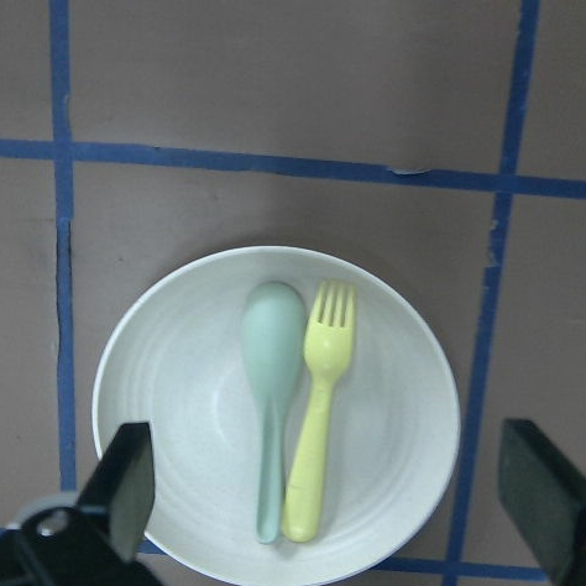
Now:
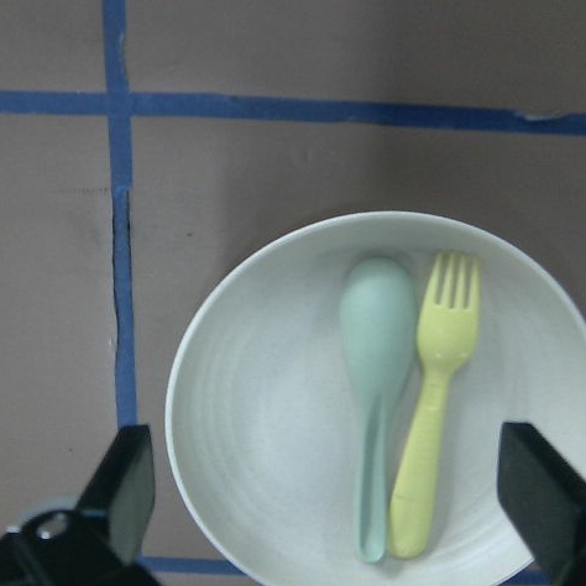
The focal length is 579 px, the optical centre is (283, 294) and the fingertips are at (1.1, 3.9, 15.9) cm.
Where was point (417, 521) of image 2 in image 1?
[308, 508]
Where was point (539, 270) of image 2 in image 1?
[401, 300]
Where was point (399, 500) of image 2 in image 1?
[293, 489]
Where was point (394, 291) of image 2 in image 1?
[287, 310]
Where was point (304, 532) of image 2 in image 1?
[213, 515]
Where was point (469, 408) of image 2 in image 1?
[352, 411]
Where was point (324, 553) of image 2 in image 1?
[229, 534]
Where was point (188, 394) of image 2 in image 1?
[114, 393]
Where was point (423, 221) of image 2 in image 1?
[308, 255]
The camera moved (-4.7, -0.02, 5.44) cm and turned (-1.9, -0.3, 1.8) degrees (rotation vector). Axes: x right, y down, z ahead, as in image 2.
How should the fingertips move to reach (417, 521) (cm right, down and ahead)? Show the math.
Match in image 1: (308, 508)
Lens distortion: small
With the camera's turn undone = (308, 508) rotated by (1.9, 0.3, -1.8) degrees = (317, 486)
Shift in x = 317 - 417 = -100 px
Pixels from centre = 317 - 283 = 34 px
Depth = (focal length * move right - pixels from centre * move ahead) / shift = (579 * (-4.7) - 34 * 5.44) / (-100) = (-2721.3 - 184.96) / (-100) = -2906.26 / (-100) = 29.1 cm
Right of the camera = (x - centre x) * depth / focal length = (417 - 283) * 29.1 / 579 = 6.7 cm
Down from the camera = (y - centre y) * depth / focal length = (521 - 294) * 29.1 / 579 = 11.4 cm
From the fingertips = (right, down, depth) - fingertips = (6.7, 11.4, 29.1) - (1.1, 3.9, 15.9) = (5.6, 7.5, 13.2) cm
If I closed now, would that point be between the fingertips? no
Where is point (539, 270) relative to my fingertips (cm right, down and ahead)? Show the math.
Match in image 1: (401, 300)
Lens distortion: small
With the camera's turn undone = (401, 300) rotated by (1.9, 0.3, -1.8) degrees = (404, 277)
Shift in x = 404 - 539 = -135 px
Pixels from centre = 404 - 283 = 121 px
Depth = (focal length * move right - pixels from centre * move ahead) / shift = (579 * (-4.7) - 121 * 5.44) / (-135) = (-2721.3 - 658.24) / (-135) = -3379.54 / (-135) = 25.0 cm
Right of the camera = (x - centre x) * depth / focal length = (539 - 283) * 25.0 / 579 = 11.1 cm
Down from the camera = (y - centre y) * depth / focal length = (270 - 294) * 25.0 / 579 = -1.0 cm
From the fingertips = (right, down, depth) - fingertips = (11.1, -1.0, 25.0) - (1.1, 3.9, 15.9) = (10.0, -4.9, 9.1) cm
If I closed now, would that point be between the fingertips? no
